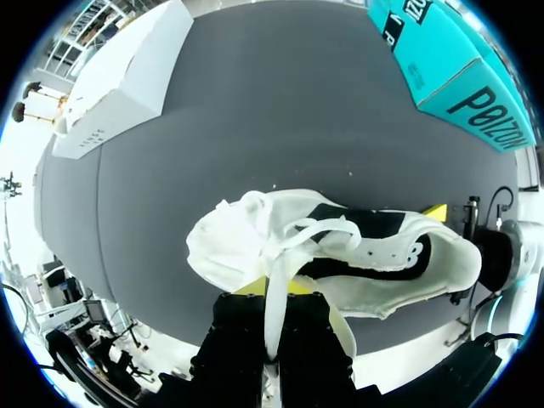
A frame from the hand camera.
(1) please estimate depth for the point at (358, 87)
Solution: 7.1 inches
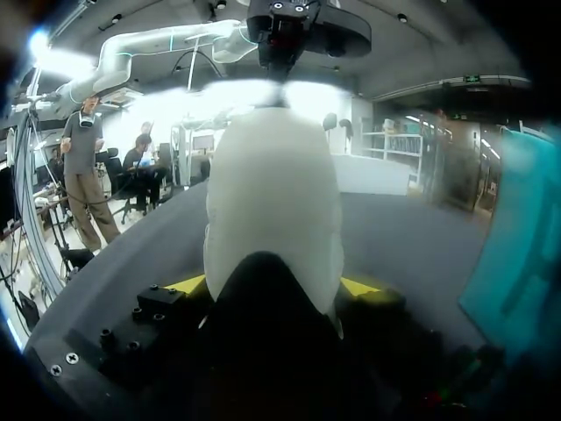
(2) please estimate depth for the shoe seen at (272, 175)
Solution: 2.9 inches
